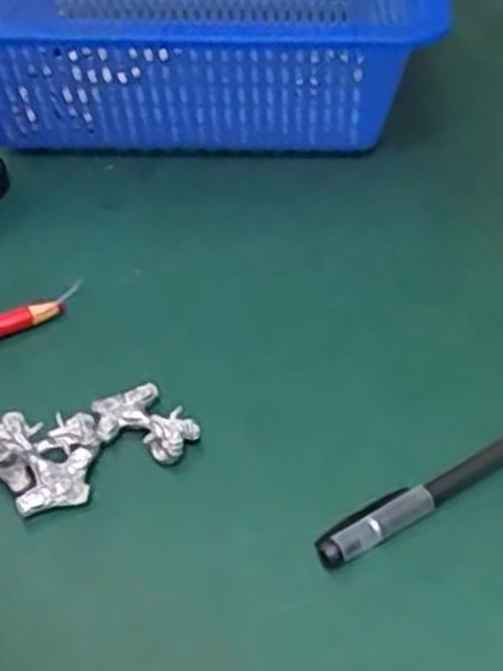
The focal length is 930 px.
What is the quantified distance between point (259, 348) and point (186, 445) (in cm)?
5.8

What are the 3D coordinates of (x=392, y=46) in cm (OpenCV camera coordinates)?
(6.6, -13.4, 42.8)

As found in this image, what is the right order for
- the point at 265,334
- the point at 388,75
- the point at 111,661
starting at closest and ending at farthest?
1. the point at 111,661
2. the point at 265,334
3. the point at 388,75

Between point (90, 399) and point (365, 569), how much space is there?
127 millimetres

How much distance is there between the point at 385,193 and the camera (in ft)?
1.511

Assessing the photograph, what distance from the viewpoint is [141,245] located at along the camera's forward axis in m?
0.439

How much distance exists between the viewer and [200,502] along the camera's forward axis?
34.0cm

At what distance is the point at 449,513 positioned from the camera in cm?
32.8

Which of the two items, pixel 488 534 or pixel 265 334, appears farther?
pixel 265 334

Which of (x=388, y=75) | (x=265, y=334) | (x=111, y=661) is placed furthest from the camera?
(x=388, y=75)

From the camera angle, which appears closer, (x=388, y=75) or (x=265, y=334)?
(x=265, y=334)

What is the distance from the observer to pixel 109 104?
46.2 cm

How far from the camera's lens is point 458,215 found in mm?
446

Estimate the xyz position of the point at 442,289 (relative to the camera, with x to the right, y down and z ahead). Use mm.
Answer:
(85, -21, 412)

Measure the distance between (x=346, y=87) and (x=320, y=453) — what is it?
191 mm

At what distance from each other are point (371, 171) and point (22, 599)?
27.6cm

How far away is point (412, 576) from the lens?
0.311 m

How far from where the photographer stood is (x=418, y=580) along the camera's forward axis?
310mm

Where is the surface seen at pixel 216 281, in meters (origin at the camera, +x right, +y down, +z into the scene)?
(-0.015, -0.024, 0.419)

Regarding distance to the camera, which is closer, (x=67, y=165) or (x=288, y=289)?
(x=288, y=289)

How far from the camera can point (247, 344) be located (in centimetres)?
39.1

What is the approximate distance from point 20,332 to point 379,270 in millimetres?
160

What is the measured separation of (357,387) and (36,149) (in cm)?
22.9
